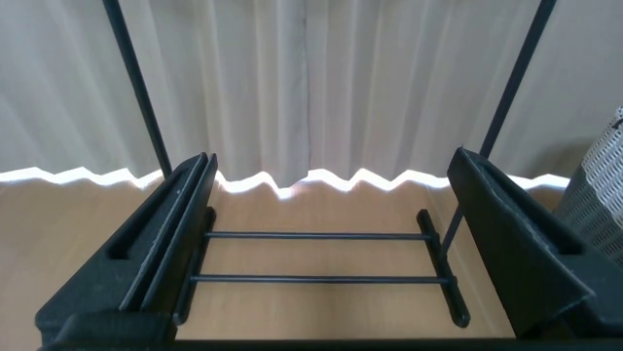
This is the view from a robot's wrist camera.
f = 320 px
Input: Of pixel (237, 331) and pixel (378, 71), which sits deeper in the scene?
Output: pixel (378, 71)
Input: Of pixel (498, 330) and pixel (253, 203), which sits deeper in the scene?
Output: pixel (253, 203)
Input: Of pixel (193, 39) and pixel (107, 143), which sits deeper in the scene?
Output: pixel (107, 143)
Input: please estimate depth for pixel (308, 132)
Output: 1135 millimeters
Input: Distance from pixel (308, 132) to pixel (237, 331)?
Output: 663 millimeters
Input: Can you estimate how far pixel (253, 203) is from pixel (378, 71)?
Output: 630 millimeters
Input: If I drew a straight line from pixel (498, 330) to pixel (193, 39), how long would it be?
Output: 1167 millimeters
